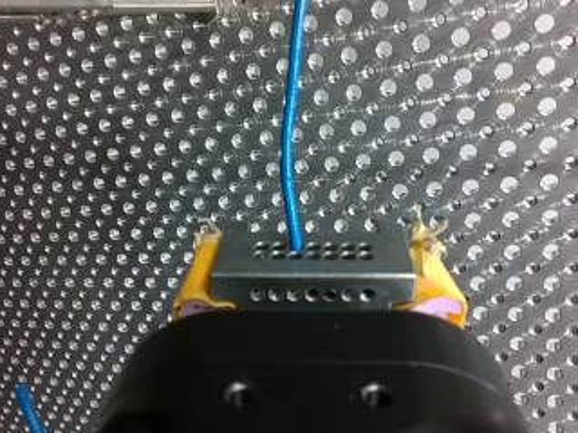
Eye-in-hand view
Comparing pixel <548, 55> with pixel <42, 397>, the object at greater depth is pixel <42, 397>.
Between pixel <524, 130> and pixel <535, 381>, the greater distance from the camera belongs to pixel <535, 381>.
Between pixel <82, 107> and pixel <282, 29>, the one closer to the camera is pixel <282, 29>.
Measured from the camera, pixel <452, 60> is 11 inches away.
Going straight from pixel <42, 397> to pixel <82, 107> covers 12 inches.
The actual distance between pixel <548, 55> and pixel <282, 29> is close to 6 inches.
